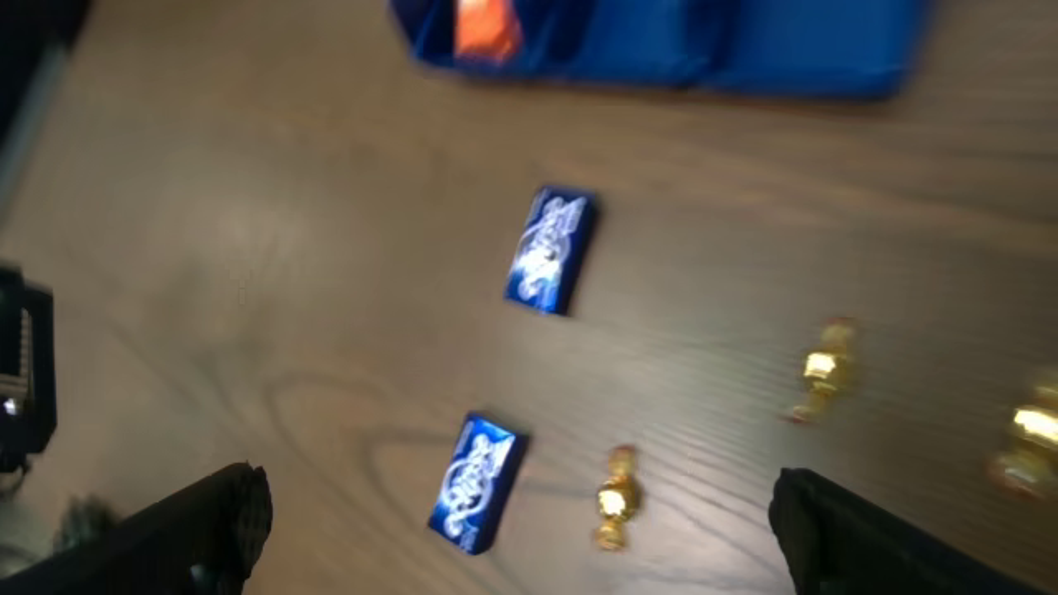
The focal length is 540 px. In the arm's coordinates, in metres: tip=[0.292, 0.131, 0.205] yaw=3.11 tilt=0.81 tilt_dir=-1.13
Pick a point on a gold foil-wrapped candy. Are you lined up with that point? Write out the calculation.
Gold foil-wrapped candy: at (619, 493)
Going straight down, the gripper lands at: (704, 438)
Gap right in the image ≈ -0.046 m
Gap up in the image ≈ -0.030 m
Image right, in the arm's axes = (cos(yaw), sin(yaw)) = (cos(3.11), sin(3.11)) = (-1.000, 0.032)
Image up, in the arm's axes = (-sin(yaw), cos(yaw)) = (-0.032, -1.000)
Move = gap right · image right + gap up · image up = -0.046 · (-1.000, 0.032) + (-0.030) · (-0.032, -1.000) = (0.047, 0.029) m
Target = tip + move = (0.292, 0.131) + (0.047, 0.029) = (0.339, 0.160) m
Distance to move = √(0.047² + 0.029²) = 0.055 m
Lined up (within 0.02 m)? 0.055 ≥ 0.02, so no
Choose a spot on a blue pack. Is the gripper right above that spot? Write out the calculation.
Blue pack: at (552, 245)
Going straight down, the gripper lands at: (704, 438)
Gap right in the image ≈ -0.079 m
Gap up in the image ≈ 0.111 m
Image right, in the arm's axes = (cos(yaw), sin(yaw)) = (cos(3.11), sin(3.11)) = (-1.000, 0.032)
Image up, in the arm's axes = (-sin(yaw), cos(yaw)) = (-0.032, -1.000)
Move = gap right · image right + gap up · image up = -0.079 · (-1.000, 0.032) + 0.111 · (-0.032, -1.000) = (0.075, -0.114) m
Target = tip + move = (0.292, 0.131) + (0.075, -0.114) = (0.367, 0.017) m
Distance to move = √(0.075² + (-0.114)²) = 0.136 m
Lined up (within 0.02 m)? 0.136 ≥ 0.02, so no
